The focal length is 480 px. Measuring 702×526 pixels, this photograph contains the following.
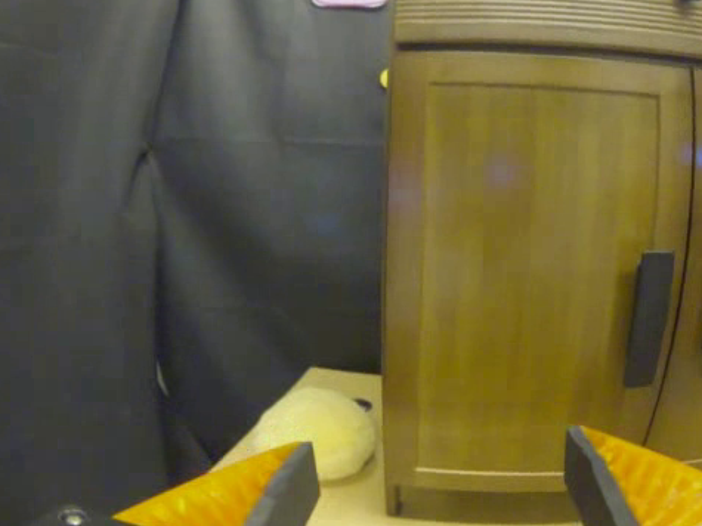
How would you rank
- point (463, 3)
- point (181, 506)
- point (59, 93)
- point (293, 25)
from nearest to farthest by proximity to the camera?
point (181, 506) < point (463, 3) < point (59, 93) < point (293, 25)

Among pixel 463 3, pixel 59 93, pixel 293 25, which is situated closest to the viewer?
pixel 463 3

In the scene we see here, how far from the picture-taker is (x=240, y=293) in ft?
4.499

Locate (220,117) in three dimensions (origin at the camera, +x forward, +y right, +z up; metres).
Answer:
(1.234, -0.377, 0.447)

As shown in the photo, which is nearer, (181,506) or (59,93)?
(181,506)

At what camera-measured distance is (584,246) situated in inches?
15.39

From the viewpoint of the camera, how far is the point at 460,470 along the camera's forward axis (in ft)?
1.530

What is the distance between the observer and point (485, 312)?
1.404 ft

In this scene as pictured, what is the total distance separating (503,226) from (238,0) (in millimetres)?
1278

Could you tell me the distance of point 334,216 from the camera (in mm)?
1309

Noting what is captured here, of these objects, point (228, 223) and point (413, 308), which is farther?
point (228, 223)

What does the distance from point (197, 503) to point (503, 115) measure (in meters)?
0.392

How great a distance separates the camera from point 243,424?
57.31 inches

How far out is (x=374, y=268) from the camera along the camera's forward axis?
132.1 centimetres

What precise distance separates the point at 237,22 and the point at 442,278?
1.220 m

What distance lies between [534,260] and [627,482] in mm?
324

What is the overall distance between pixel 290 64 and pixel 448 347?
3.680 ft

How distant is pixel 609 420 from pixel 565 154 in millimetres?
315

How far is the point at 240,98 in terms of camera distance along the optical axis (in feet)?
4.080

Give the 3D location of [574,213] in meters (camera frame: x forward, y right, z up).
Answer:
(0.387, 0.199, 0.048)

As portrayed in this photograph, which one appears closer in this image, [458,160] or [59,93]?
[458,160]

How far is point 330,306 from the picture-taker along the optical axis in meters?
1.361

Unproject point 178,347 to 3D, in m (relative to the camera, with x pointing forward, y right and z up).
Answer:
(1.390, -0.543, -0.307)
